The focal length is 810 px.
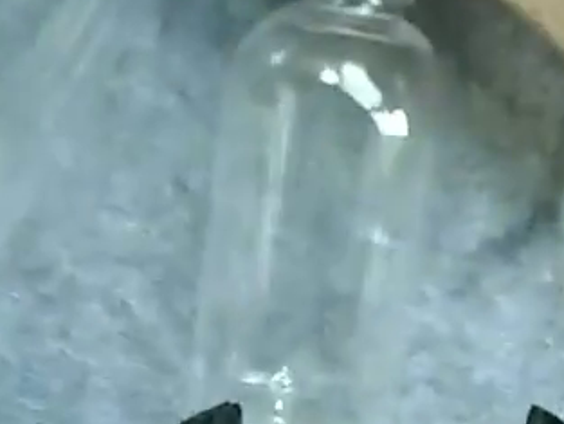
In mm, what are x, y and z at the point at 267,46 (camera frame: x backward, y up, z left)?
(-165, 33, 3)

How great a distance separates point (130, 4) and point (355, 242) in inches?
2.58

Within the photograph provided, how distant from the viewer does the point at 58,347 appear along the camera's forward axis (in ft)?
0.597

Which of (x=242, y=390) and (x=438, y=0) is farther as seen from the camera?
(x=242, y=390)

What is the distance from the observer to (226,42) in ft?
0.540

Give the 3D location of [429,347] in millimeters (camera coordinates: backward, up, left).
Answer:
(-179, -30, -33)

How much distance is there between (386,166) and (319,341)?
0.042m

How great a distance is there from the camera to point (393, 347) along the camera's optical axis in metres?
0.180

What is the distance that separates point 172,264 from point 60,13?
5.4cm

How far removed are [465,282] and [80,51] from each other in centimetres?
9.3

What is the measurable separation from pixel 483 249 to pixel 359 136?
0.037 metres

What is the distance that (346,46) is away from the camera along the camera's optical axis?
0.164 metres

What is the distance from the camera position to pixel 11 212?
6.85 inches

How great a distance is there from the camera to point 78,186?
17.2 centimetres

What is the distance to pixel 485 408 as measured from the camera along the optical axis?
0.183 meters

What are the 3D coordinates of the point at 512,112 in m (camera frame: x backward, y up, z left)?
(-0.166, 0.020, -0.047)

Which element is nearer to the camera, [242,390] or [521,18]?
[521,18]

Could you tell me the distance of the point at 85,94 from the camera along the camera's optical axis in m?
0.168

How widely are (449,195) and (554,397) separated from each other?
5.4 centimetres

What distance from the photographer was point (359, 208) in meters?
0.172
